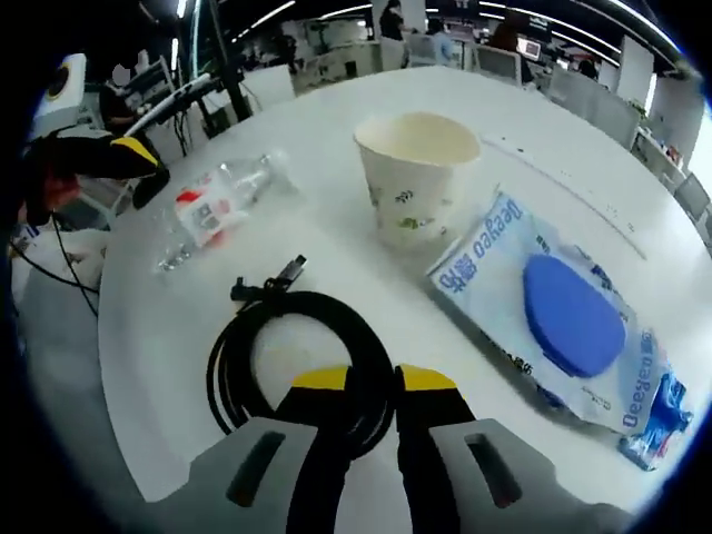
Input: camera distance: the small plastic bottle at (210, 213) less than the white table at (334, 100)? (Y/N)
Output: Y
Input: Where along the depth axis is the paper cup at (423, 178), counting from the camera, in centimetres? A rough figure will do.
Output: I'd say 10 centimetres.
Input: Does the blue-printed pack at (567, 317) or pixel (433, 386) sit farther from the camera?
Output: Probably the blue-printed pack at (567, 317).
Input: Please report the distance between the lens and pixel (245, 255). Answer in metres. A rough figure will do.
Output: 0.18 metres or so.
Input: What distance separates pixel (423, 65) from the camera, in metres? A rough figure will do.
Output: Its depth is about 1.93 metres.
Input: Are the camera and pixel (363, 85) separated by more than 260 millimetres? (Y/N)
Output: Y
